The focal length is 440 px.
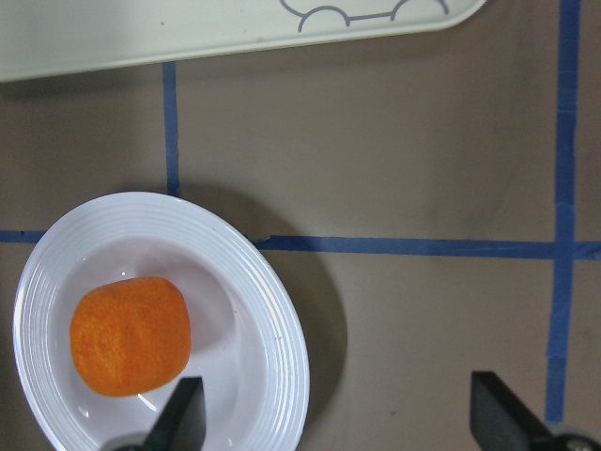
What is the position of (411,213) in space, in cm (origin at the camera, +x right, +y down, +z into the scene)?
(6.6, -0.7, 26.2)

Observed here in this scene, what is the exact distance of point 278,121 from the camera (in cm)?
27.8

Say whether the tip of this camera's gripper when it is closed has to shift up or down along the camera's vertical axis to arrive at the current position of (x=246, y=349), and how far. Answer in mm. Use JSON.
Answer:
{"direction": "down", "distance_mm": 24}

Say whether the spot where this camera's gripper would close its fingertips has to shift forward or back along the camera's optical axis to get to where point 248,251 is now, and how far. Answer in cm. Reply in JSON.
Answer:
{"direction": "forward", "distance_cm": 10.0}

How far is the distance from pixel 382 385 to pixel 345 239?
3.81 inches

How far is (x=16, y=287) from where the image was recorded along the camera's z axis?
355 millimetres

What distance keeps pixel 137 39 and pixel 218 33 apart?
0.197ft

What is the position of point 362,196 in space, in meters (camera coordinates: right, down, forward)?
(0.037, -0.018, 0.269)

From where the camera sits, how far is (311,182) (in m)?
0.276

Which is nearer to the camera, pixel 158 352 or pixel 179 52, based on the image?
pixel 158 352

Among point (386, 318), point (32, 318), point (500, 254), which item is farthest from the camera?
point (32, 318)

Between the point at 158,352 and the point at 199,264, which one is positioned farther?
the point at 199,264

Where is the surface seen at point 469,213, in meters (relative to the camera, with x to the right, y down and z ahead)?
(0.097, -0.007, 0.254)

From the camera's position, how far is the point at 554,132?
0.237 meters

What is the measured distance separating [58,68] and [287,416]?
0.949ft

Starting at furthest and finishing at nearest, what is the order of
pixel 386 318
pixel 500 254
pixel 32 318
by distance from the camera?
pixel 32 318, pixel 386 318, pixel 500 254

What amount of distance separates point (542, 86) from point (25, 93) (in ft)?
1.156

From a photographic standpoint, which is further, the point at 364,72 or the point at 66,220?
the point at 66,220

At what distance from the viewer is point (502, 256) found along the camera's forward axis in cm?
25.1

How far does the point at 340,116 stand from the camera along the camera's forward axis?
0.267 meters

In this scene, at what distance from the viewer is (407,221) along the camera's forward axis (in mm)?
263

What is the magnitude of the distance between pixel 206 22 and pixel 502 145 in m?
0.198

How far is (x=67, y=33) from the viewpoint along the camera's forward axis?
0.310 meters

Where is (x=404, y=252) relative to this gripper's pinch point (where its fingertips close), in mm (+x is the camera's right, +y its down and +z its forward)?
(50, -41, 106)

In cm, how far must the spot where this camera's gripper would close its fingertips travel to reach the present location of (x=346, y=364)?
12.9

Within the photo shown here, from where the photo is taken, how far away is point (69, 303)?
1.026ft
